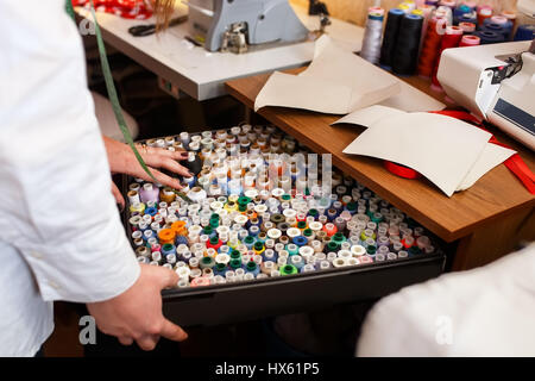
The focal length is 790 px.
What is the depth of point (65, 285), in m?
1.102
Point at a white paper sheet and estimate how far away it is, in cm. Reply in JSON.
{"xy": [426, 145], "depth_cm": 141.4}
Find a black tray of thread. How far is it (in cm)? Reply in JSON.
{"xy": [294, 288], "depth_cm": 132.7}
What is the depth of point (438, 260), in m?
1.365
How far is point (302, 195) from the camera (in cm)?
151.3
